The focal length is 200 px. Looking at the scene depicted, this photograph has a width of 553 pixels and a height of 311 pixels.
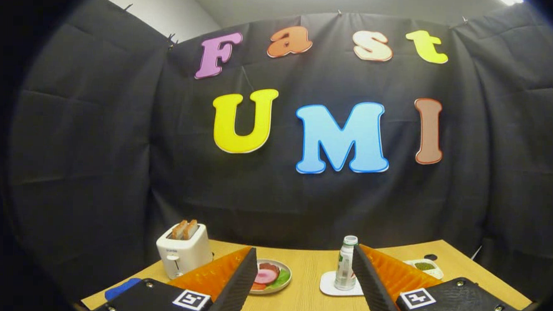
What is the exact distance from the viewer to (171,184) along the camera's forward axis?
3.252 feet

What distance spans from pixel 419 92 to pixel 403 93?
0.252 feet

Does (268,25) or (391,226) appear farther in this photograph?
(268,25)

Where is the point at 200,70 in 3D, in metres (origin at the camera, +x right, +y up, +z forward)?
(-0.439, 0.535, 0.993)

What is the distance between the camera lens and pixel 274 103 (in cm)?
84.6

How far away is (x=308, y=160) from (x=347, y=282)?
517mm

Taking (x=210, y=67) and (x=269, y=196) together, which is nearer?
(x=269, y=196)

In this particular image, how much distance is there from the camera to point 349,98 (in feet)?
2.483

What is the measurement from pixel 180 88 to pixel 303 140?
78.9 cm

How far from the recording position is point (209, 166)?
92.0 cm

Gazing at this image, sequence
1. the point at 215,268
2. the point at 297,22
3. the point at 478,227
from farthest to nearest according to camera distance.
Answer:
the point at 297,22
the point at 478,227
the point at 215,268

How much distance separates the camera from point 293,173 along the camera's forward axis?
2.631 ft

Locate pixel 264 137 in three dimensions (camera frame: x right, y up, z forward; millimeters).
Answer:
(-49, 85, 845)

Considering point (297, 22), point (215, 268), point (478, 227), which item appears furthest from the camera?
point (297, 22)

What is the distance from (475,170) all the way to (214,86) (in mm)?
1317

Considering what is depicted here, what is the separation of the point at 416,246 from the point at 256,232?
68.9cm

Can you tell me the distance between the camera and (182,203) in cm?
96.4

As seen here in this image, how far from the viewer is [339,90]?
2.526ft

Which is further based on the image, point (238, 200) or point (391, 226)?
point (238, 200)

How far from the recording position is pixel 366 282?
8.8 centimetres

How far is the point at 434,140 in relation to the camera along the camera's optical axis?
2.109 ft

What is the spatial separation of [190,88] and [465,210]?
152.0 centimetres

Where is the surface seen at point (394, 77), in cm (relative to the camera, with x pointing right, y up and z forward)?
(48.2, 39.3, 70.5)
